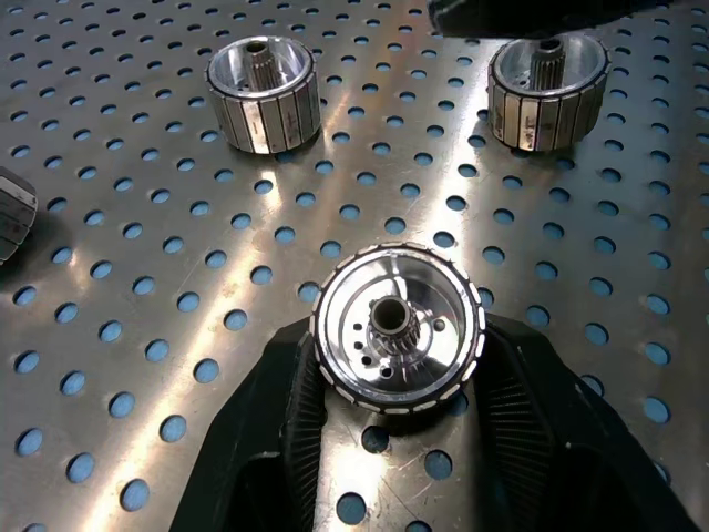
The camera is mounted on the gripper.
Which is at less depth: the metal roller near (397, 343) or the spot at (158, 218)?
metal roller near (397, 343)
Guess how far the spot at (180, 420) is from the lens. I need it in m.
0.103
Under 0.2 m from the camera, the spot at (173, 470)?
yes
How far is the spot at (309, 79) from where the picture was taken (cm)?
13.6
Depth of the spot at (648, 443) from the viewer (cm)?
9.6
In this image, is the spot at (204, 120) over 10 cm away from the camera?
yes
